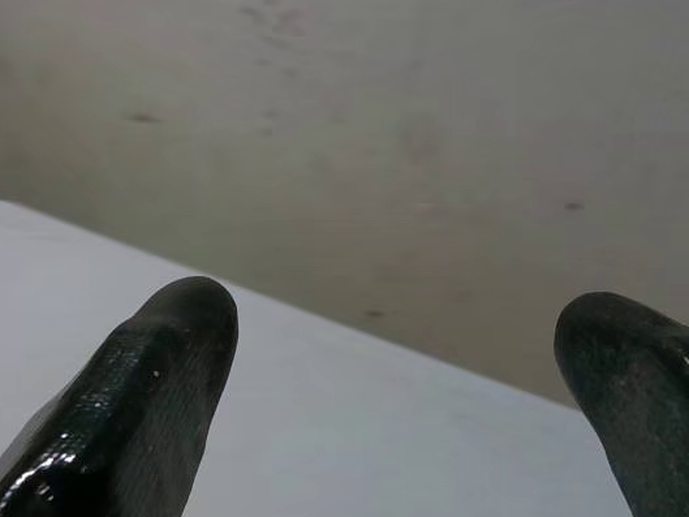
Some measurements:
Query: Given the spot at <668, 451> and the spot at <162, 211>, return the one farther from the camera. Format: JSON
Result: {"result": "spot at <162, 211>"}
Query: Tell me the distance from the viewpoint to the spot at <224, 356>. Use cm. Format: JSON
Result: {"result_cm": 9.5}
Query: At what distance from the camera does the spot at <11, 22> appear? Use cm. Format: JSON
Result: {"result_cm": 88.4}
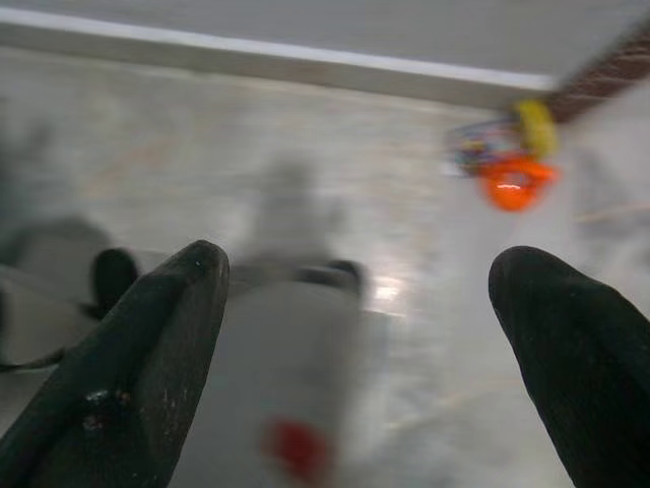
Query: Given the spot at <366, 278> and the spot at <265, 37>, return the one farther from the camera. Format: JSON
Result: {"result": "spot at <366, 278>"}
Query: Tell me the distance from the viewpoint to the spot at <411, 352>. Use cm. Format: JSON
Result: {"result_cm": 62.9}
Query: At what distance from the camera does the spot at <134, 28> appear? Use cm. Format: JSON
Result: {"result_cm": 56.6}
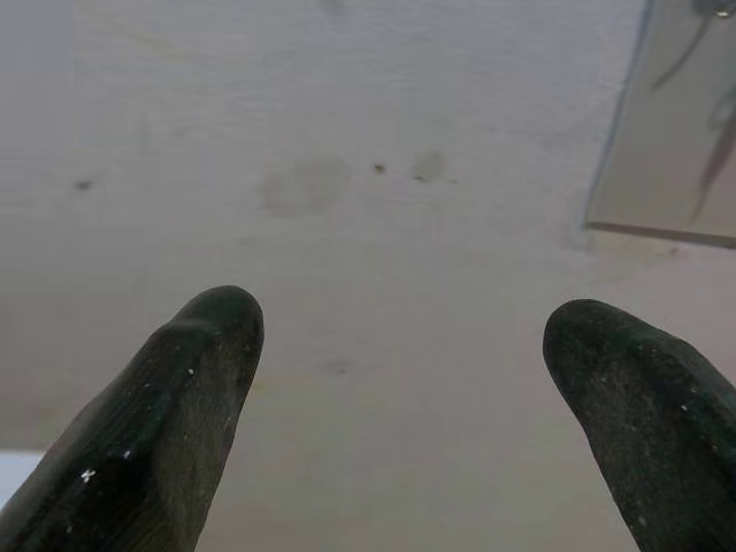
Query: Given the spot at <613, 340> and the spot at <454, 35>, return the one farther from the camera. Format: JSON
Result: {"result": "spot at <454, 35>"}
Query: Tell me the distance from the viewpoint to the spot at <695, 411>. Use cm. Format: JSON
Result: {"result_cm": 6.3}
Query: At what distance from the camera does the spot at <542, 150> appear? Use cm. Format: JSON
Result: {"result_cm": 38.4}
